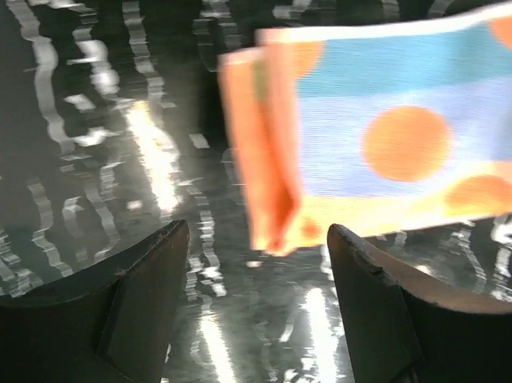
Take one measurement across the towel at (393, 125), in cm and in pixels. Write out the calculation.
True size ≈ 12.8 cm
Opposite edges: (381, 25), (407, 229)
Size in pixels = √((407 − 381)² + (229 − 25)²) = 206 px
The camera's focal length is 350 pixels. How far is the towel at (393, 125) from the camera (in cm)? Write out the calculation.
Depth = focal length × true size / size in pixels = 350 × 12.8 / 206 = 21.7 cm
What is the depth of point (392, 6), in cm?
19.0
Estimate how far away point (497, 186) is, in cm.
22.1
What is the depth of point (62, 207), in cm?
21.6
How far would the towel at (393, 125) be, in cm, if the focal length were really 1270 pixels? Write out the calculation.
Depth = focal length × true size / size in pixels = 1270 × 12.8 / 206 = 78.9 cm
